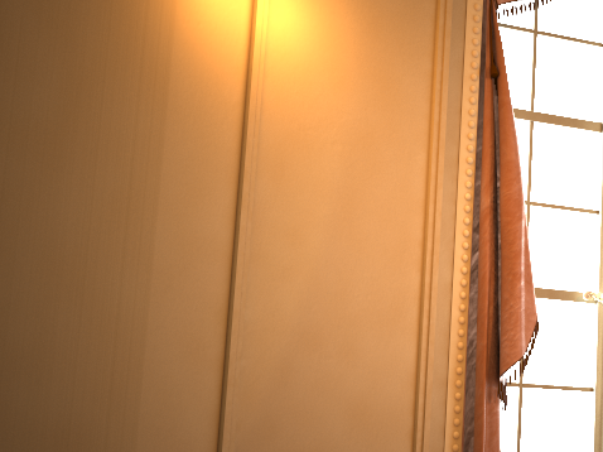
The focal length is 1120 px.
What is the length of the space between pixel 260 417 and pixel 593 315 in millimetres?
1410

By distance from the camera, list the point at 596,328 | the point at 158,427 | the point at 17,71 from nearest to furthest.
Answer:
the point at 17,71 < the point at 158,427 < the point at 596,328

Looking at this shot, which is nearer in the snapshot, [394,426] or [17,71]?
[17,71]

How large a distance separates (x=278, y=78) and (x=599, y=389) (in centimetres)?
159

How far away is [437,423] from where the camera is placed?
10.9 feet

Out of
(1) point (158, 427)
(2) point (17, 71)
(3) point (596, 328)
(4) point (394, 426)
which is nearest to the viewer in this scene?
(2) point (17, 71)

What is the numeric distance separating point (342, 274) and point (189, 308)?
0.51 m

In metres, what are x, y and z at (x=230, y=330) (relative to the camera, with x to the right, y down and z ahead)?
(-0.18, 0.27, 2.96)

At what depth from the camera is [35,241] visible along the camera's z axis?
260cm

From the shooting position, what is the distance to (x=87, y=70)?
8.97 ft

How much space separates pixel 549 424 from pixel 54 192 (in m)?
1.92

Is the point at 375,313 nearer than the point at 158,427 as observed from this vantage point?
No

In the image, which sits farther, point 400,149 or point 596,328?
point 596,328

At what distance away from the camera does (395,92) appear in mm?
3388

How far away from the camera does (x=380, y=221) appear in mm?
3308

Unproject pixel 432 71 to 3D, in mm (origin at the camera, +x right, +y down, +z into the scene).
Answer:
(404, -480, 3469)

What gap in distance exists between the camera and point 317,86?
127 inches

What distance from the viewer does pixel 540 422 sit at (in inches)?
146

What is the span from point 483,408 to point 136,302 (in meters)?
1.12

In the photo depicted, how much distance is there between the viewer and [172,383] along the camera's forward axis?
2.84 metres

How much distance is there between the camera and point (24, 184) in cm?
259

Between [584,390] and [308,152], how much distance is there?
1363 millimetres

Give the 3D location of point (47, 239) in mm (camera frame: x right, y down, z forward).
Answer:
(-563, 31, 2622)
